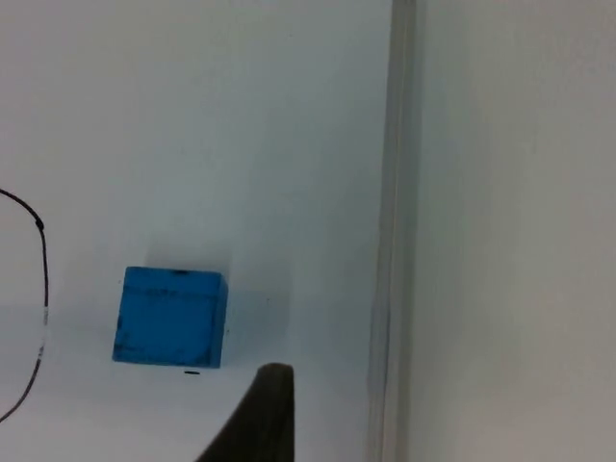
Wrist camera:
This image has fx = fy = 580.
**State how much farther from the camera pixel (41, 331) is than pixel (279, 425).
A. 48.2 cm B. 25.5 cm**
B

**Who's closer to the camera, pixel (239, 156) or the blue cube at (169, 315)?
A. pixel (239, 156) B. the blue cube at (169, 315)**
B

**Give me the range from the camera to pixel (408, 46).
A. 22.5 cm B. 39.9 cm**
B

**Guess how far pixel (165, 444) is from the lens.
A. 33.2 cm B. 72.2 cm**
A

**Give me the depth of pixel (430, 229).
A. 37.1 cm B. 23.7 cm C. 15.1 cm**
A

